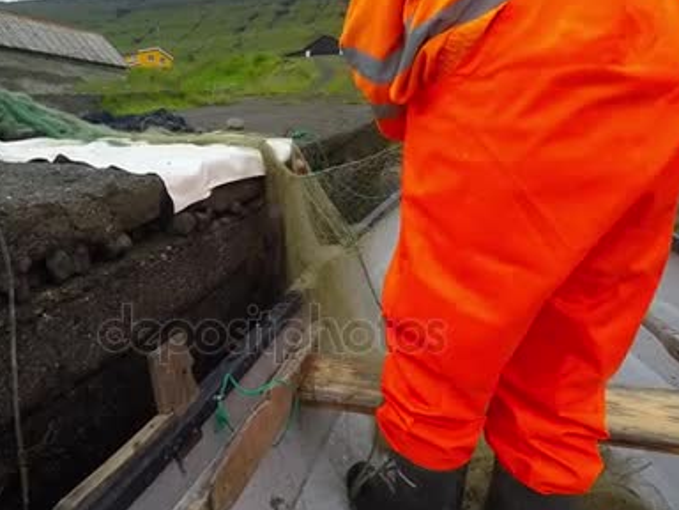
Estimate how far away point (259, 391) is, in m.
1.59
